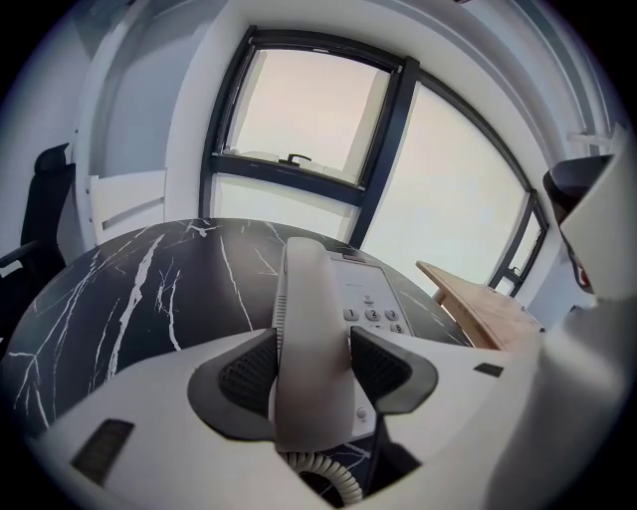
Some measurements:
Do you think the spot at (318, 297) or the spot at (453, 214) is closer to the camera? Answer: The spot at (318, 297).
whether the handset at (305, 299) is farther from the viewer than the spot at (198, 276)
Yes or no? Answer: No.
Which of the spot at (391, 273) and the spot at (324, 209) is at the greater distance from the camera? Answer: The spot at (324, 209).
Please report the distance between the lens and the spot at (322, 345). Measure in centimetres. Answer: 8.5 cm.
How far away does the spot at (297, 293) sit from the point where this was shot in centimetres? Answer: 10.3 cm.
